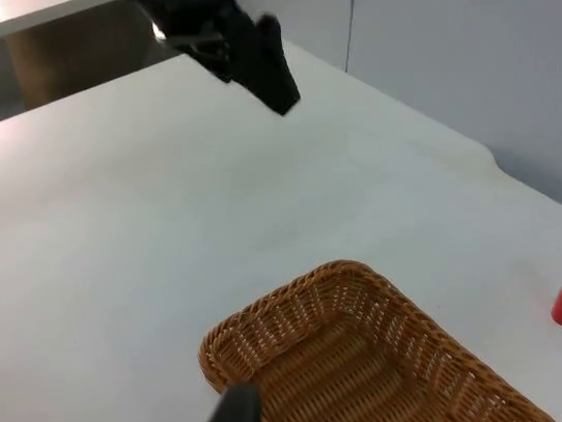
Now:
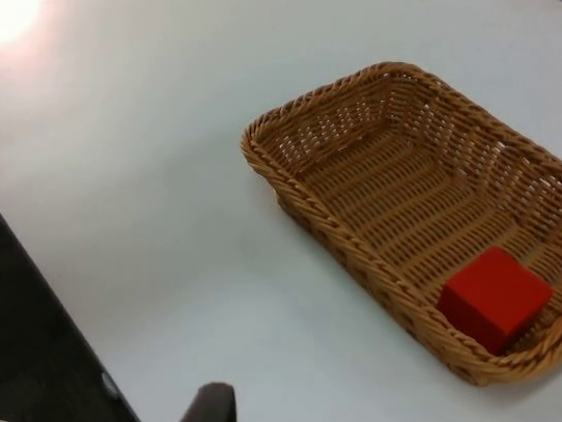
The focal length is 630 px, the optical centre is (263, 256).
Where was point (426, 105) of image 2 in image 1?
[377, 303]
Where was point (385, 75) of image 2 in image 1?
[337, 273]
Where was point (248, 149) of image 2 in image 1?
[205, 365]
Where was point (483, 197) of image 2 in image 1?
[433, 403]
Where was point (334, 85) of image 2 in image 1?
[289, 286]
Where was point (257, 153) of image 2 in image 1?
[214, 370]
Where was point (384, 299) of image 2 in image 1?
out of view
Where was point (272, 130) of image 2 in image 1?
[230, 337]
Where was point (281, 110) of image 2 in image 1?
[239, 315]
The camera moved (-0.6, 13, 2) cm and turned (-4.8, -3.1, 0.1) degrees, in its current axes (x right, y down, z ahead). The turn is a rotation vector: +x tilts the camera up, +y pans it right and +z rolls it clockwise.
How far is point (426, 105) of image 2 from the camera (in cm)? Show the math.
Same point in image 1: (377, 303)
Lens distortion: small
With the camera's turn undone = (377, 303) rotated by (4.8, 3.1, -0.1) degrees = (412, 250)
Parallax in y = 250 - 105 = 145 px
Pixels from centre = 250 - 256 = -6 px
Depth = (focal length * move down - pixels from centre * move ahead) / parallax = (630 * 13 - (-6) * 2) / 145 = (8190 - (-12)) / 145 = 8202 / 145 = 56.6 cm
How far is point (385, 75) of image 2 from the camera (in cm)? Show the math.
Same point in image 1: (337, 273)
Lens distortion: small
With the camera's turn undone = (337, 273) rotated by (4.8, 3.1, -0.1) degrees = (372, 220)
Parallax in y = 220 - 75 = 145 px
Pixels from centre = 220 - 256 = -36 px
Depth = (focal length * move down - pixels from centre * move ahead) / parallax = (630 * 13 - (-36) * 2) / 145 = (8190 - (-72)) / 145 = 8262 / 145 = 57.0 cm
